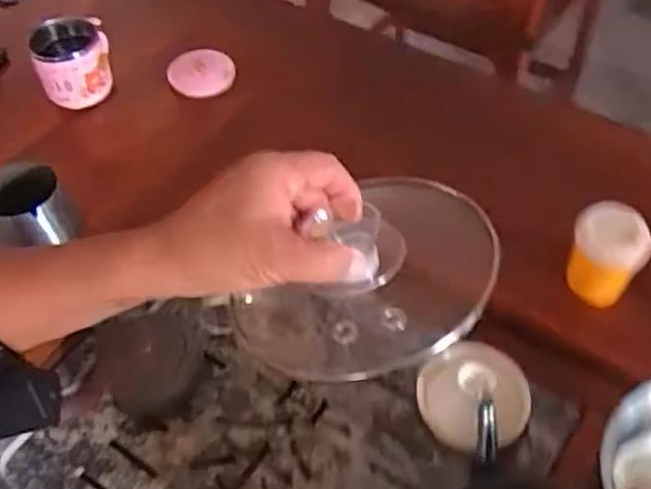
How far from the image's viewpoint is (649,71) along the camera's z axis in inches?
79.61

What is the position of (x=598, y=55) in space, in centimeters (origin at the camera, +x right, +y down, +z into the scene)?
(75.6, -52.5, 204.7)

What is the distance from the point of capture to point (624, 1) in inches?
75.89

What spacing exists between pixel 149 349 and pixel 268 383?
0.391ft

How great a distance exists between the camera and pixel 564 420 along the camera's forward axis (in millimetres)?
636

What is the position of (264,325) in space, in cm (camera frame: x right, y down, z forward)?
(-5.8, 7.8, 69.2)

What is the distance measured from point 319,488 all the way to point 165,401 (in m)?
0.17

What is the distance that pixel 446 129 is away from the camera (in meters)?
0.98

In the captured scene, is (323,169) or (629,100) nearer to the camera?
(323,169)

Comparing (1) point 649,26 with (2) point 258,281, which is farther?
(1) point 649,26

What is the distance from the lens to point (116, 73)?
2.892ft

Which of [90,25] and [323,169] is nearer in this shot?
[323,169]

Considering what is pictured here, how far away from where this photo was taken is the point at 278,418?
66.1 centimetres

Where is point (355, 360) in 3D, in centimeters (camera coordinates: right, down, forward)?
(2.8, 10.9, 67.8)

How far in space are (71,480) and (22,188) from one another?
274 mm

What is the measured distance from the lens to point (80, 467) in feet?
2.06

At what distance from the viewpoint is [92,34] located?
2.761ft

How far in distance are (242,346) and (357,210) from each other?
0.31 meters

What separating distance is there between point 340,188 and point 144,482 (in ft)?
1.17

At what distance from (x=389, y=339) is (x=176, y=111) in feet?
1.34

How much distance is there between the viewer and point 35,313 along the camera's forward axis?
0.37m

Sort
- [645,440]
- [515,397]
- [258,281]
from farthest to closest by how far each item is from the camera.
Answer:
1. [515,397]
2. [645,440]
3. [258,281]

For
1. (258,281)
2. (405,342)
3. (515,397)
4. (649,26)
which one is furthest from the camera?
(649,26)
